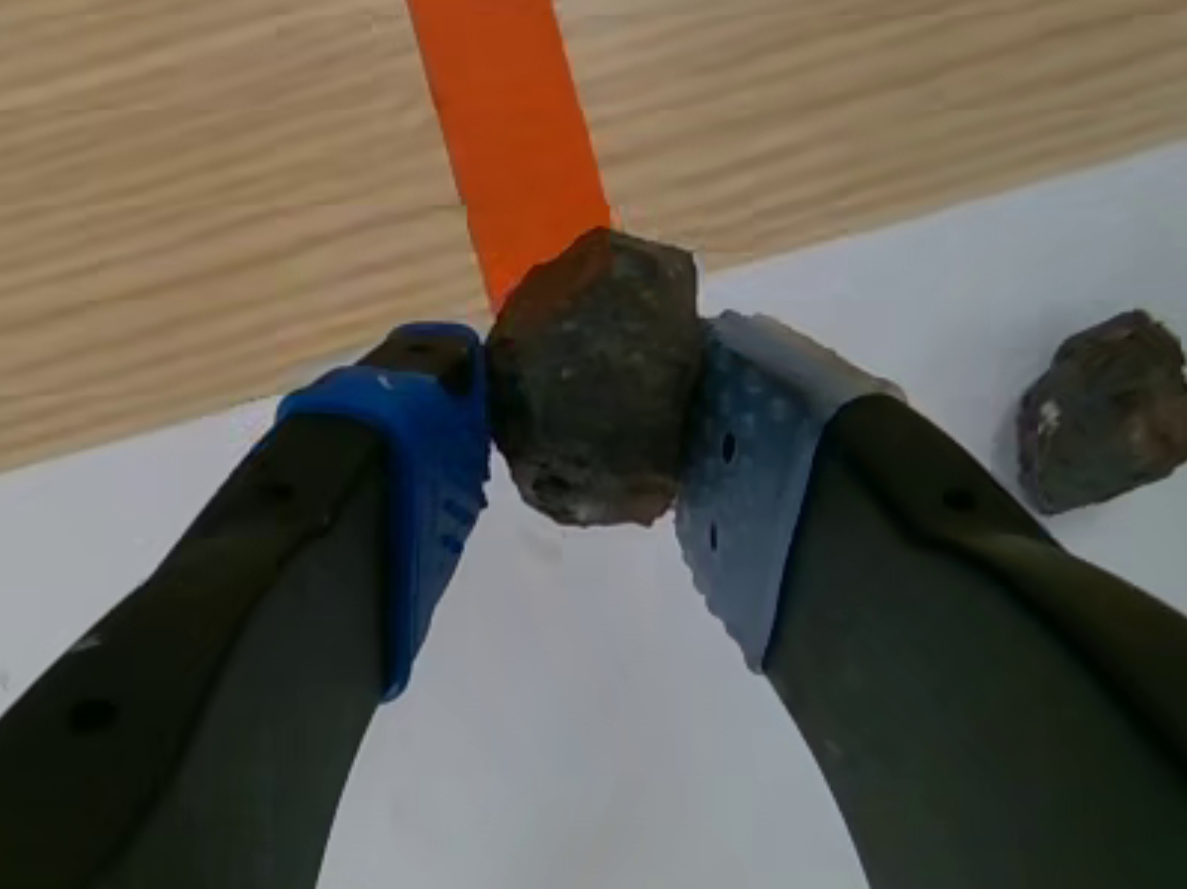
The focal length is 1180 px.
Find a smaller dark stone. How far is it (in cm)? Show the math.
Pixel: (1114, 408)
Edge pixels: (1069, 336), (1131, 491)
Size in pixels = √((1131 − 1069)² + (491 − 336)²) = 167 px
Real size ≈ 2.3 cm
Depth = focal length × real size ÷ size in pixels = 1180 × 2.3 ÷ 167 = 16.3 cm
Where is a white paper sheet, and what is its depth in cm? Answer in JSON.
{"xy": [557, 828], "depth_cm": 16.7}
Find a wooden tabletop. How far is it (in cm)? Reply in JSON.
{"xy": [114, 170], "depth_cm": 16.4}
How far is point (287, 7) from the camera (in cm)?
16.4
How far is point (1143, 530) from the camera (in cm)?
16.8
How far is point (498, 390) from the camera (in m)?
0.142
